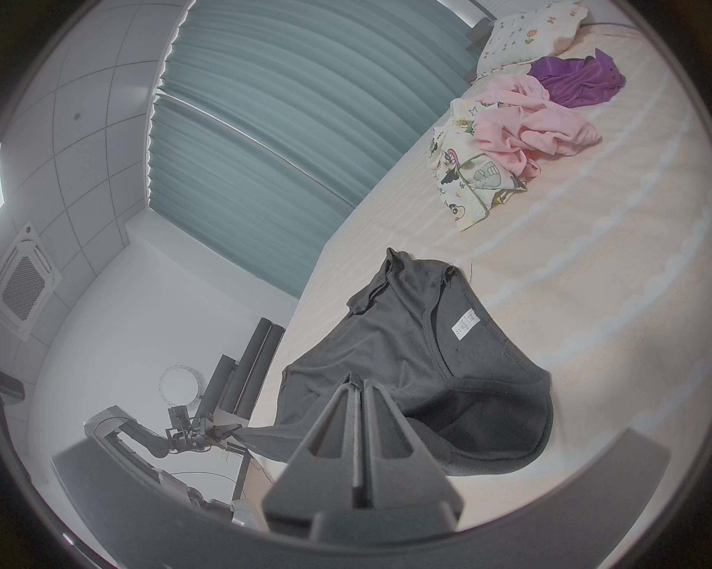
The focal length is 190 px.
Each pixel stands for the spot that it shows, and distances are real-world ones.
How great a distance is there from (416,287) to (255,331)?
2.343 metres

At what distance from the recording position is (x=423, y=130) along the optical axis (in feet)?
3.699

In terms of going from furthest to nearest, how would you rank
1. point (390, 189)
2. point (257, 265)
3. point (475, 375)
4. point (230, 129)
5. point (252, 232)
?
point (257, 265)
point (252, 232)
point (230, 129)
point (390, 189)
point (475, 375)

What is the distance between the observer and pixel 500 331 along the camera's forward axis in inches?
5.94

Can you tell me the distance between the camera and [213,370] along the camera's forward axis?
175.6cm

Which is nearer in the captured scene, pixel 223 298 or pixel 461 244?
pixel 461 244

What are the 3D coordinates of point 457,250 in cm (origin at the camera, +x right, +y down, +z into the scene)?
(14.7, -4.9, 25.7)

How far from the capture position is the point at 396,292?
0.990ft

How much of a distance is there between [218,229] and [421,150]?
2.258 metres

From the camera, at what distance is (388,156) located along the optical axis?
4.278ft

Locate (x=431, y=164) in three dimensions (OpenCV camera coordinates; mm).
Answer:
(172, -272, 374)

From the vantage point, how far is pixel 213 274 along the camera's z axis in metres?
2.081

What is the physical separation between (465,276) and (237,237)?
2.375 metres

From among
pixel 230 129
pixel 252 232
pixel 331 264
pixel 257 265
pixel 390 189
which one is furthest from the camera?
pixel 257 265

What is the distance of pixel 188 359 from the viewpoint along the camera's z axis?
166.0 centimetres

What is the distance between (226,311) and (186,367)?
0.817m

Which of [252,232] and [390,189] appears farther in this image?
[252,232]

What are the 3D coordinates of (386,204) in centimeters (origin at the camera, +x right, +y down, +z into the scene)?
(11.8, -30.3, 68.9)

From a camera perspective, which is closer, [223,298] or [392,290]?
[392,290]

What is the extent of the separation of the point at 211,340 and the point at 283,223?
157.7 centimetres

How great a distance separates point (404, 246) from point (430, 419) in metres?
0.327

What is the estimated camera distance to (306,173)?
146.7cm

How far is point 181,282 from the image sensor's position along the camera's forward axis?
6.045 ft
